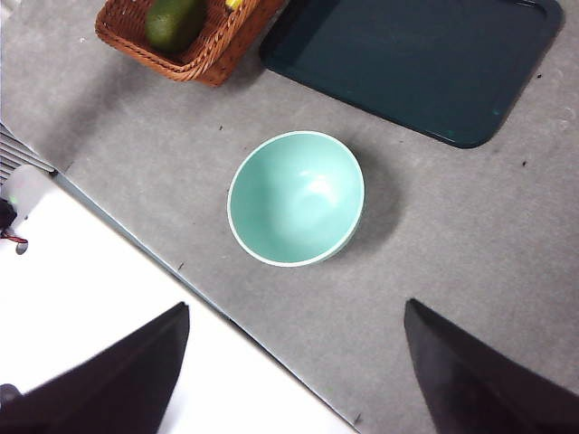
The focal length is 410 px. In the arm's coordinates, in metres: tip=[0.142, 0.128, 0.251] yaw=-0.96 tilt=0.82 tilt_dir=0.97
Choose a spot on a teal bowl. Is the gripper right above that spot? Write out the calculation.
Teal bowl: at (296, 192)
Spot straight below the gripper: (399, 357)
Gap right in the image ≈ -0.082 m
Gap up in the image ≈ 0.151 m
Image right, in the arm's axes = (cos(yaw), sin(yaw)) = (cos(-0.96), sin(-0.96)) = (0.574, -0.819)
Image up, in the arm's axes = (-sin(yaw), cos(yaw)) = (0.819, 0.574)
Move = gap right × image right + gap up × image up = -0.082 × (0.574, -0.819) + 0.151 × (0.819, 0.574) = (0.077, 0.154) m
Goal = tip + move = (0.142, 0.128) + (0.077, 0.154) = (0.219, 0.282) m
Distance to move = √(0.077² + 0.154²) = 0.172 m
Lined up (within 0.02 m)? 0.172 ≥ 0.02, so no
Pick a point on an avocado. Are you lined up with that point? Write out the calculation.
Avocado: at (174, 23)
Spot straight below the gripper: (399, 357)
Gap right in the image ≈ -0.205 m
Gap up in the image ≈ 0.349 m
Image right, in the arm's axes = (cos(yaw), sin(yaw)) = (cos(-0.96), sin(-0.96)) = (0.574, -0.819)
Image up, in the arm's axes = (-sin(yaw), cos(yaw)) = (0.819, 0.574)
Move = gap right × image right + gap up × image up = -0.205 × (0.574, -0.819) + 0.349 × (0.819, 0.574) = (0.168, 0.368) m
Goal = tip + move = (0.142, 0.128) + (0.168, 0.368) = (0.310, 0.496) m
Distance to move = √(0.168² + 0.368²) = 0.405 m
Lined up (within 0.02 m)? 0.405 ≥ 0.02, so no
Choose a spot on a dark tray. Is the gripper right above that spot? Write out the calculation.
Dark tray: at (441, 68)
Spot straight below the gripper: (399, 357)
Gap right in the image ≈ 0.062 m
Gap up in the image ≈ 0.257 m
Image right, in the arm's axes = (cos(yaw), sin(yaw)) = (cos(-0.96), sin(-0.96)) = (0.574, -0.819)
Image up, in the arm's axes = (-sin(yaw), cos(yaw)) = (0.819, 0.574)
Move = gap right × image right + gap up × image up = 0.062 × (0.574, -0.819) + 0.257 × (0.819, 0.574) = (0.246, 0.097) m
Goal = tip + move = (0.142, 0.128) + (0.246, 0.097) = (0.388, 0.225) m
Distance to move = √(0.246² + 0.097²) = 0.264 m
Lined up (within 0.02 m)? 0.264 ≥ 0.02, so no
